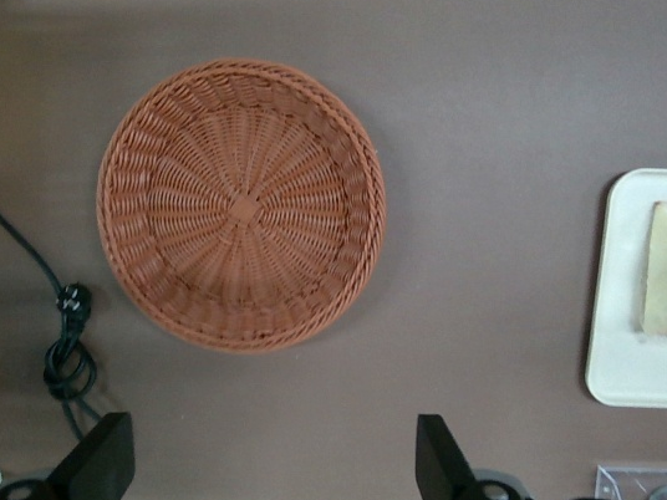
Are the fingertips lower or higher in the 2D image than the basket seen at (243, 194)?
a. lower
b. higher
a

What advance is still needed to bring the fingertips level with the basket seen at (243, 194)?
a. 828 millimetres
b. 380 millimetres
b

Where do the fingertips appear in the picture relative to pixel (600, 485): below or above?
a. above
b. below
a

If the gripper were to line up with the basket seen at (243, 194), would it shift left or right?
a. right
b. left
b

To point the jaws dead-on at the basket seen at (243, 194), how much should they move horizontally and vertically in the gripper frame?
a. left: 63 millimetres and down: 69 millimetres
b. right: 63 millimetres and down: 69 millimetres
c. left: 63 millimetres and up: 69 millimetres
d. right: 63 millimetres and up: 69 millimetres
c

